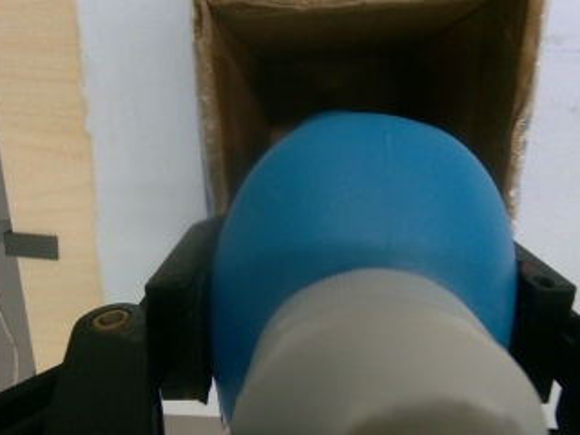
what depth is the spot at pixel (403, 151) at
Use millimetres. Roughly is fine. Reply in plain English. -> Seen from the camera, the spot at pixel (403, 151) lies at a depth of 76 mm.
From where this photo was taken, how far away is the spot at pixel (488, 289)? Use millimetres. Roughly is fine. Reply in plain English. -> From where the picture was taken, the spot at pixel (488, 289) is about 72 mm away.
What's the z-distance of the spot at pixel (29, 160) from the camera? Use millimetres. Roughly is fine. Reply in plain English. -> From the viewpoint of this photo, the spot at pixel (29, 160) is 314 mm away.
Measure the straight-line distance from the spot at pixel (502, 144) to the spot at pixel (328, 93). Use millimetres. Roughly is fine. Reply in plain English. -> A straight line from the spot at pixel (502, 144) to the spot at pixel (328, 93) would be 165 mm long.
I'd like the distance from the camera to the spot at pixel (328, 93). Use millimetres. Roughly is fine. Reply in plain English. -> The distance from the camera to the spot at pixel (328, 93) comes out to 273 mm.
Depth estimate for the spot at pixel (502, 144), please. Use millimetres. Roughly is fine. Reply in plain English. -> The spot at pixel (502, 144) is at a depth of 126 mm.
